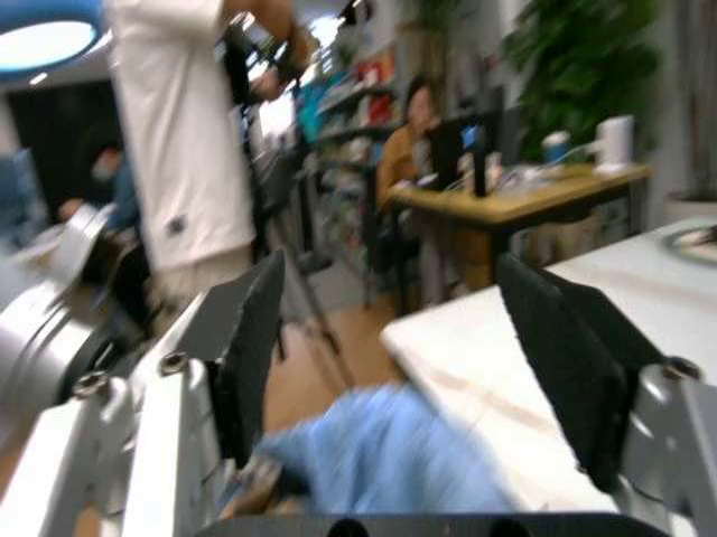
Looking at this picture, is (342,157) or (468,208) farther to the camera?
(342,157)

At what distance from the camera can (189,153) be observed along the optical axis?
943 millimetres

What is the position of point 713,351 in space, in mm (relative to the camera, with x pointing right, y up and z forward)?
(433, -73, 433)

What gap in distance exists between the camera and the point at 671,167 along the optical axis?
89.76 inches

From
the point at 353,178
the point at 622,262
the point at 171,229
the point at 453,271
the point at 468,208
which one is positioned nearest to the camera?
the point at 622,262

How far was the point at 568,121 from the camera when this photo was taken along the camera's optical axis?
2.21m

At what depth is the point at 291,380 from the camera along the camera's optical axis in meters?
2.10

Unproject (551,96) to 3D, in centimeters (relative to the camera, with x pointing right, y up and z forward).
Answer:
(127.0, 84.4, 231.6)

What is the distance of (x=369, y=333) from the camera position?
7.755ft

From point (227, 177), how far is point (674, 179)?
2.72m

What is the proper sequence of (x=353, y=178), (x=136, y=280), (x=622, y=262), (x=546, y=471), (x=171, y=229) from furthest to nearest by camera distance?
(x=353, y=178), (x=136, y=280), (x=171, y=229), (x=622, y=262), (x=546, y=471)

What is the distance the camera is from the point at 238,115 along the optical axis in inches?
41.18

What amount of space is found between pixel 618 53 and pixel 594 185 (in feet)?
4.13

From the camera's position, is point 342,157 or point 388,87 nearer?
point 388,87

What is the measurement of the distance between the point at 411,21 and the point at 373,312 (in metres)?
2.40

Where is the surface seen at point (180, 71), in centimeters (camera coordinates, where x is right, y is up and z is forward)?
(-43.8, 37.8, 90.5)

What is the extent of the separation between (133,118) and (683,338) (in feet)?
3.76

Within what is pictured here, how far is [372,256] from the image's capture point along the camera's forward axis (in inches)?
88.29

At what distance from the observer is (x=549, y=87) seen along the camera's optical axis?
90.75 inches

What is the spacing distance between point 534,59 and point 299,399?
224.9 centimetres

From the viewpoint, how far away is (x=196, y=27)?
883 millimetres

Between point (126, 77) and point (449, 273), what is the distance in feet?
5.26

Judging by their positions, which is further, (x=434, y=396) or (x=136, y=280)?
(x=136, y=280)
